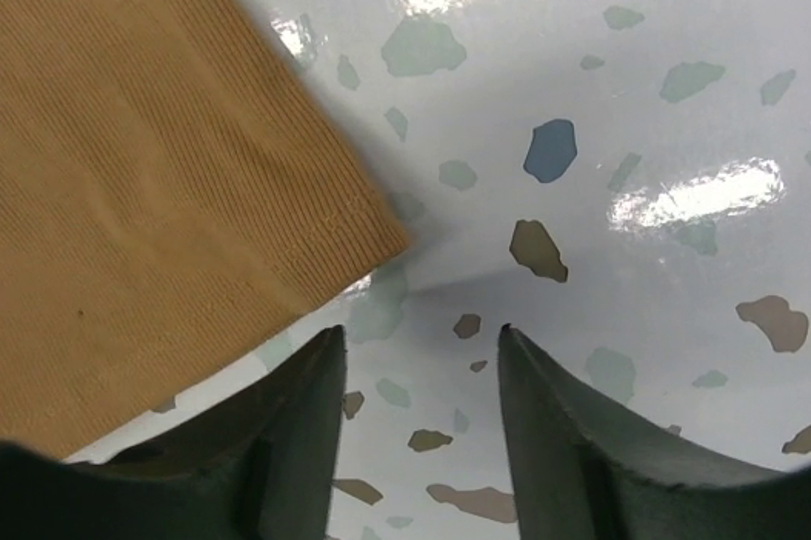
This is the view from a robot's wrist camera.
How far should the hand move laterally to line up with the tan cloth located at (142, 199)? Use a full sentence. With respect to the gripper tips, the lateral displacement of the tan cloth is 7.8 centimetres to the left.
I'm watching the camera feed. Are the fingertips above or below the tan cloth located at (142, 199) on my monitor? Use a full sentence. The fingertips appear below the tan cloth located at (142, 199) in the photo.
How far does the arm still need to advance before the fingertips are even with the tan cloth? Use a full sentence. The remaining forward travel before the fingers are even with the tan cloth is 4.1 centimetres.
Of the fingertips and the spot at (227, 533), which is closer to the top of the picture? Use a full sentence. The fingertips are closer to the top edge than the spot at (227, 533).
